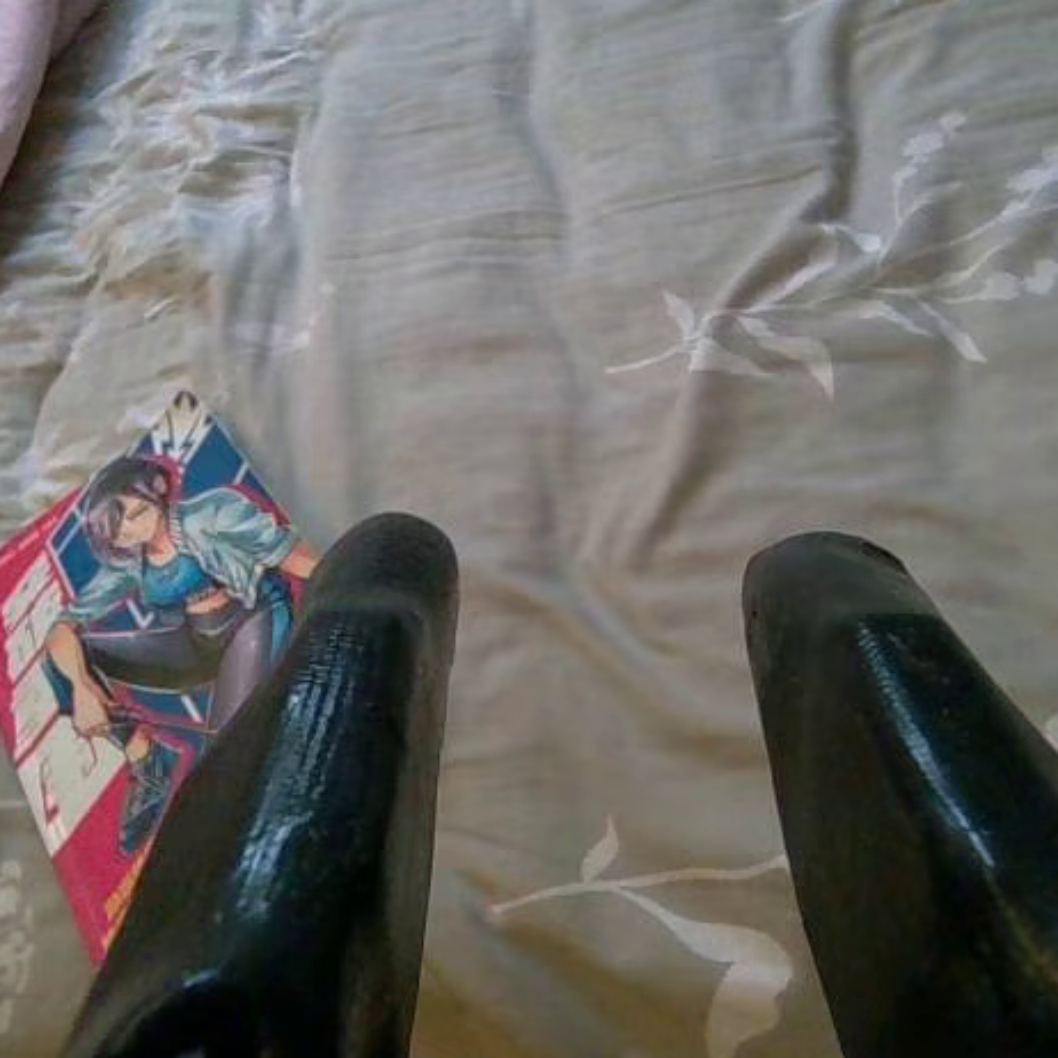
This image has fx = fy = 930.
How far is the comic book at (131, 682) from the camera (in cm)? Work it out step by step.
Actual span ≈ 14.2 cm
Edges: (20, 777), (302, 539)
Span in pixels = sqrt((302 - 20)^2 + (777 - 539)^2) = 369 px
Distance = focal length * actual span / span in pixels = 930 * 14.2 / 369 = 35.8 cm
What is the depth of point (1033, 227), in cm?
37.0
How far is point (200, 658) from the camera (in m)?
0.358
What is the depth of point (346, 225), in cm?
48.9
